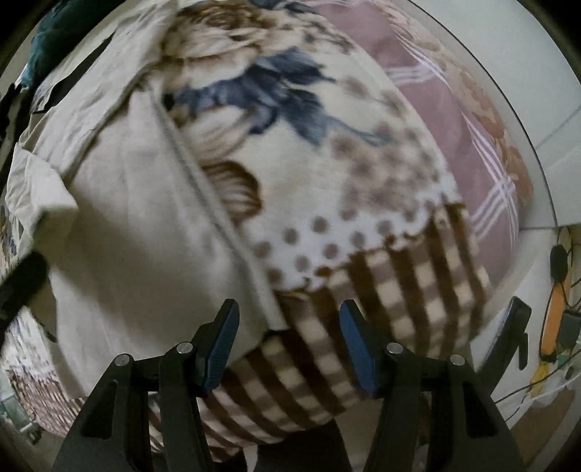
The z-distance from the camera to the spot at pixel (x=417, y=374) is 2.3 inches.
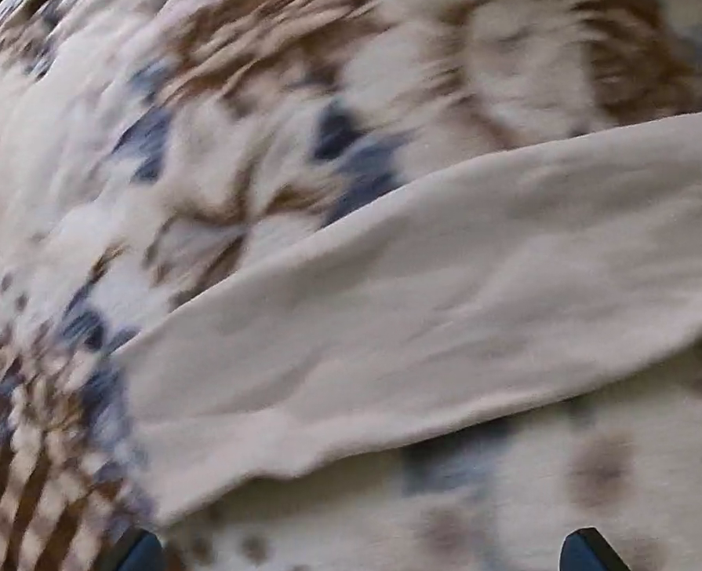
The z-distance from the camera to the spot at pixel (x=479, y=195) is 7.3 inches.
